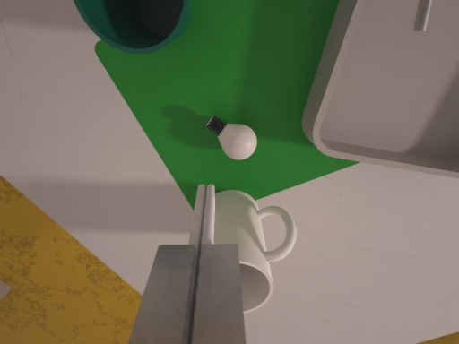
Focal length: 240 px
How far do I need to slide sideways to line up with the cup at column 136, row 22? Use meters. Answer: From here, 0.061 m left.
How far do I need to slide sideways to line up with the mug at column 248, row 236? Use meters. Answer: From here, 0.034 m right.
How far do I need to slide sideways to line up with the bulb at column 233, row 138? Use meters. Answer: From here, 0.021 m right.
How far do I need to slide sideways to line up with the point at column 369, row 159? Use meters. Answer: From here, 0.158 m right.
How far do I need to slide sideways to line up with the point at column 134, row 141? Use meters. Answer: From here, 0.091 m left.
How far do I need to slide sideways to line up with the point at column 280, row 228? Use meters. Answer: From here, 0.088 m right.
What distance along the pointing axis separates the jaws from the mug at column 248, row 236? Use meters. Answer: 0.049 m.
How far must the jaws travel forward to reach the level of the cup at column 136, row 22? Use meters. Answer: Approximately 0.114 m.
